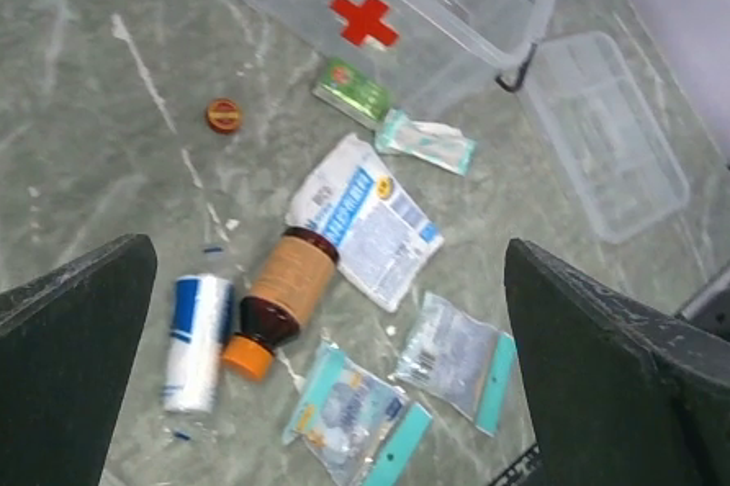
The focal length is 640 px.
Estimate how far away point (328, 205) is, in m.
0.473
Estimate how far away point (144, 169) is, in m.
0.437
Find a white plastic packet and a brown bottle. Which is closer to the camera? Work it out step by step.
White plastic packet: pixel (351, 200), depth ≈ 48.3 cm
Brown bottle: pixel (282, 298), depth ≈ 40.3 cm
Depths: 40.3 < 48.3
Closer: brown bottle
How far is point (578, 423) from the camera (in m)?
0.105
